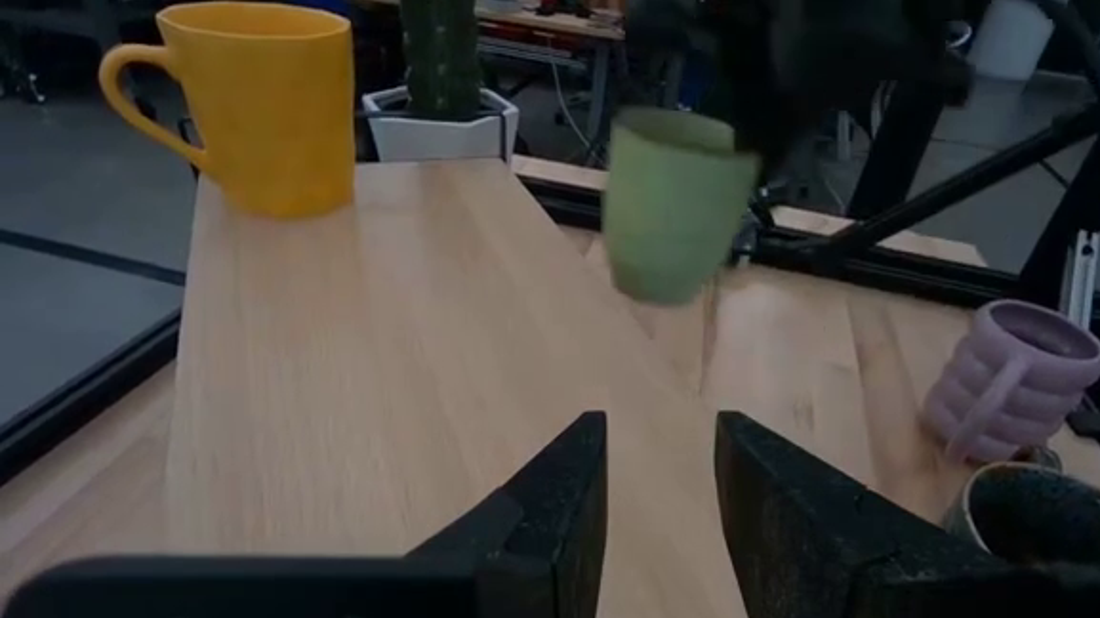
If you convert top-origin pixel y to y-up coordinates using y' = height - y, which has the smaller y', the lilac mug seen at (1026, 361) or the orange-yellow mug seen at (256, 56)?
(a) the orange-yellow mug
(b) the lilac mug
(b) the lilac mug
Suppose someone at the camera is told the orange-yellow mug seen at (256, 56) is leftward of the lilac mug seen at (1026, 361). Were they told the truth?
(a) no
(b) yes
(b) yes
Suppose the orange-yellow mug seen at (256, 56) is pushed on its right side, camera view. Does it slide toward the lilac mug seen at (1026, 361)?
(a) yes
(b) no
(b) no
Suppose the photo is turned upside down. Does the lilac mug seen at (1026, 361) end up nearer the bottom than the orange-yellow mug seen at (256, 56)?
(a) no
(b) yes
(a) no
